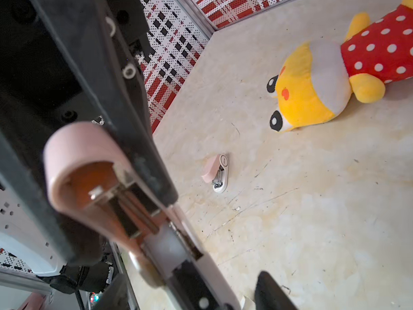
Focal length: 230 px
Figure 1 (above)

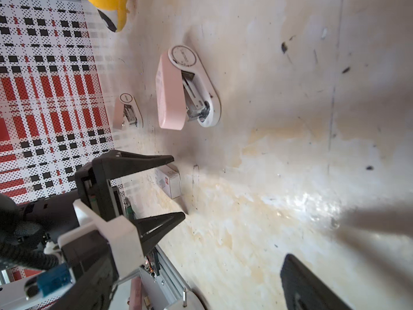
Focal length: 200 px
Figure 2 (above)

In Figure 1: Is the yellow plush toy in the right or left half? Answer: right
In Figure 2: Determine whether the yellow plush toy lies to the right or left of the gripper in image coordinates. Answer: left
